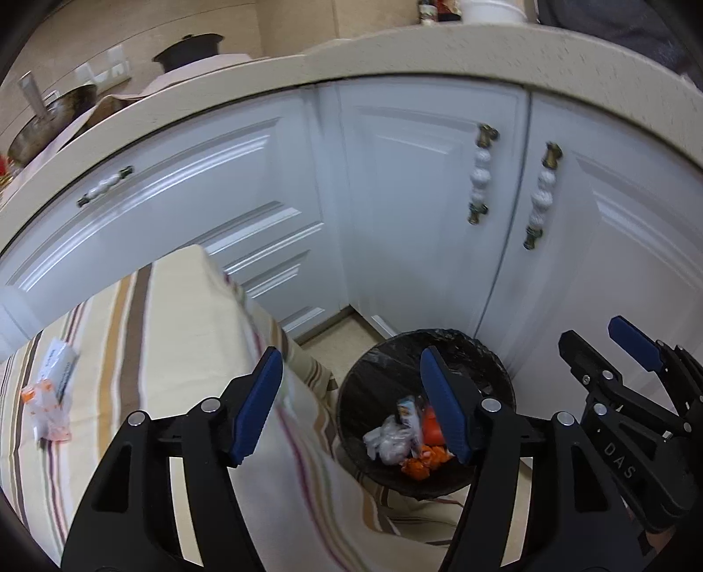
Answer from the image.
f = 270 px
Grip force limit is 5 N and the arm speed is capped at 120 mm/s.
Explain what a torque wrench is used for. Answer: A torque wrench is used to tighten bolts or nuts to a specific torque.
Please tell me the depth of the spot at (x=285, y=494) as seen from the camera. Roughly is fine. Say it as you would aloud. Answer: One hundred eighteen millimetres.
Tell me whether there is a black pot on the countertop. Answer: Yes, a black pot sits on the countertop.
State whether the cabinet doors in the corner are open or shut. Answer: The cabinet doors in the corner are shut.
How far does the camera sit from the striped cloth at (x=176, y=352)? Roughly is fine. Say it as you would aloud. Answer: One hundred seventy-nine millimetres.
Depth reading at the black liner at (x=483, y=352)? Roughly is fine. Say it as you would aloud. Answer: Three hundred ninety-six millimetres.
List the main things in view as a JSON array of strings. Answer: ["white cabinets", "countertop", "black pot", "metal pan", "striped cloth", "trash bin with black liner", "small box", "crumpled orange and clear plastic", "gripper fingers with blue pads"]
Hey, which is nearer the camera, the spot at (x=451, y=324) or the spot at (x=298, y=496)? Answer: The spot at (x=298, y=496).
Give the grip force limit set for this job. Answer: 5 N
